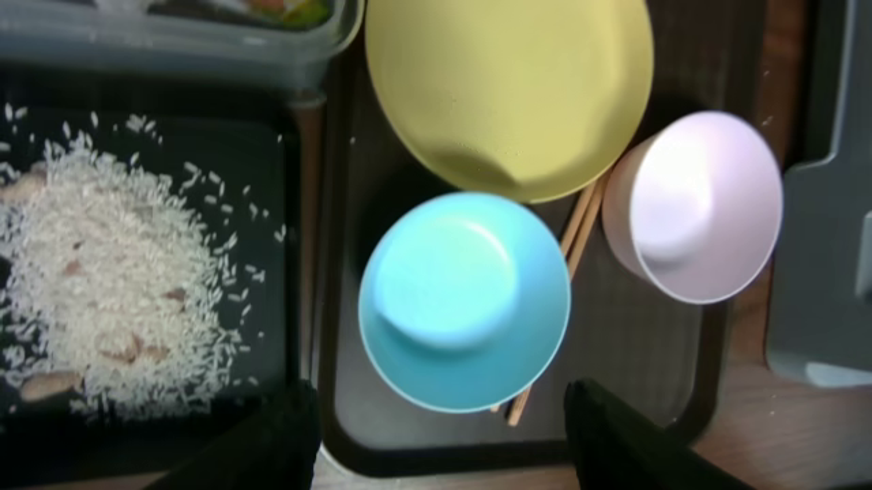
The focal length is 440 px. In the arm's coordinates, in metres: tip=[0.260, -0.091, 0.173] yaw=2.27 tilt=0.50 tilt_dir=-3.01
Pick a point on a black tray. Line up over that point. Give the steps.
Black tray: at (643, 342)
Where the gripper would land: (360, 298)
Offset right in the image ≈ 0.210 m
Offset up in the image ≈ -0.045 m
Image right, in the arm's axes = (cos(yaw), sin(yaw)) = (cos(2.27), sin(2.27)) = (-0.644, 0.765)
Image up, in the arm's axes = (-sin(yaw), cos(yaw)) = (-0.765, -0.644)
Move = offset right × image right + offset up × image up = 0.210 × (-0.644, 0.765) + (-0.045) × (-0.765, -0.644) = (-0.101, 0.190) m
New position = tip + move = (0.260, -0.091) + (-0.101, 0.190) = (0.159, 0.099) m
Length of the move = √((-0.101)² + 0.190²) = 0.215 m
Lined up before the move (within 0.02 m)? 0.215 ≥ 0.02, so no
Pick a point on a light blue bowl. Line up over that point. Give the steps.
Light blue bowl: at (465, 305)
Where the gripper would land: (360, 298)
Offset right in the image ≈ 0.071 m
Offset up in the image ≈ -0.012 m
Image right, in the arm's axes = (cos(yaw), sin(yaw)) = (cos(2.27), sin(2.27)) = (-0.644, 0.765)
Image up, in the arm's axes = (-sin(yaw), cos(yaw)) = (-0.765, -0.644)
Move = offset right × image right + offset up × image up = 0.071 × (-0.644, 0.765) + (-0.012) × (-0.765, -0.644) = (-0.037, 0.062) m
New position = tip + move = (0.260, -0.091) + (-0.037, 0.062) = (0.223, -0.029) m
Length of the move = √((-0.037)² + 0.062²) = 0.072 m
Lined up before the move (within 0.02 m)? 0.072 ≥ 0.02, so no
